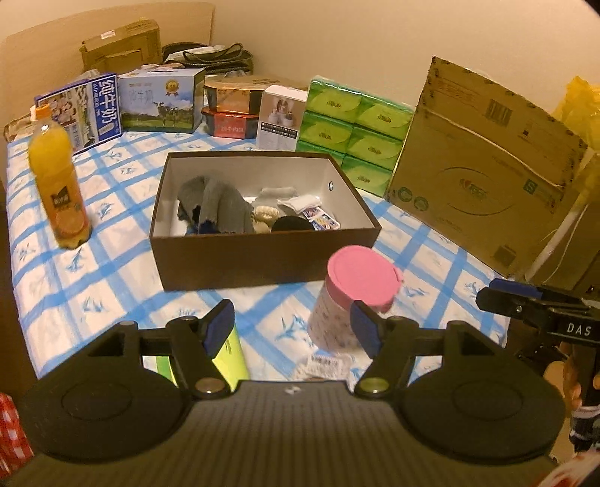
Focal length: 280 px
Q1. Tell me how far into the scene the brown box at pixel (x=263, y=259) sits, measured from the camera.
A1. About 399 millimeters.

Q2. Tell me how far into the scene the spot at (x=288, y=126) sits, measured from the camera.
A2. About 732 millimeters.

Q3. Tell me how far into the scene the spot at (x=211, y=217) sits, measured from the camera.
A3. About 442 millimeters.

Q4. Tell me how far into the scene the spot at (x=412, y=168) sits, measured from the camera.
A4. About 626 millimeters.

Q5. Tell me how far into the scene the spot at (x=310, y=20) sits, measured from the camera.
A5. About 1079 millimeters.

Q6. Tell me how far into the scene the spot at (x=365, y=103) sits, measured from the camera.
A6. About 607 millimeters.

